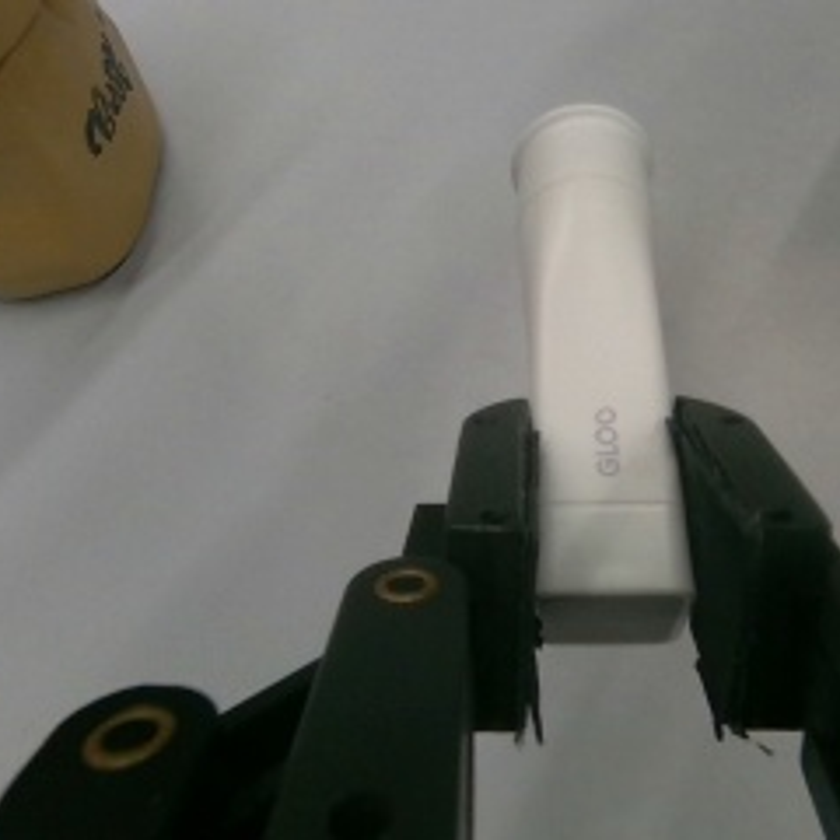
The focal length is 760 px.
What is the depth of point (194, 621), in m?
0.17
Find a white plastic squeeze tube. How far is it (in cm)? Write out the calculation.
Pixel: (593, 404)
Edges: (535, 378), (667, 371)
Size in pixels = sqrt((667 - 535)**2 + (378 - 371)**2) = 132 px
Real size ~ 1.6 cm
Distance from the camera = focal length * real size / size in pixels = 760 * 1.6 / 132 = 9.2 cm
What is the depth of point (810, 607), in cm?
7.2
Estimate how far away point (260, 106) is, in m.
0.23
